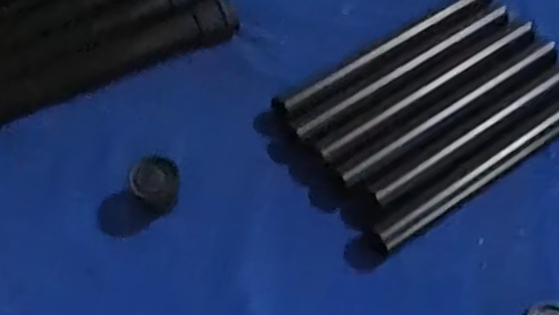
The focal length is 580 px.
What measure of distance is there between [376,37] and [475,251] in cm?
18.4

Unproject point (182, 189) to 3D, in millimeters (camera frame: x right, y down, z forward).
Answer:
(-72, 23, 426)

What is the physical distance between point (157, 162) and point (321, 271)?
137 millimetres

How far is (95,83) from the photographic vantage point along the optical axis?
0.460 meters

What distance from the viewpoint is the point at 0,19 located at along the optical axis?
1.509ft

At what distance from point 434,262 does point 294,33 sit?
0.211 meters

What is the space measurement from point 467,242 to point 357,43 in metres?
0.177

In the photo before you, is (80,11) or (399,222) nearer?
(399,222)

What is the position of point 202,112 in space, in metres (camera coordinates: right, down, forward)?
(-0.061, -0.035, 0.455)

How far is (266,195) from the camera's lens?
0.427m

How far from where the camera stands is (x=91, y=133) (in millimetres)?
442

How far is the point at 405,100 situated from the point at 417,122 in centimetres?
2.1

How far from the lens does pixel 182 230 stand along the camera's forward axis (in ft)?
1.347

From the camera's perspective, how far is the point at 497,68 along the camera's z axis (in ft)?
1.532

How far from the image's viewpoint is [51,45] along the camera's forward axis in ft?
1.518

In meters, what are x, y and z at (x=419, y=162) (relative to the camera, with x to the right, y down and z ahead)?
(0.101, 0.004, 0.425)

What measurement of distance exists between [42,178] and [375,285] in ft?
0.830

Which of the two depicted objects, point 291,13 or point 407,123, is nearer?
point 407,123

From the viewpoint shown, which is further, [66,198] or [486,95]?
[486,95]

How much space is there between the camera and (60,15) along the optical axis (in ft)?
1.550

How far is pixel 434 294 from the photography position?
393 mm
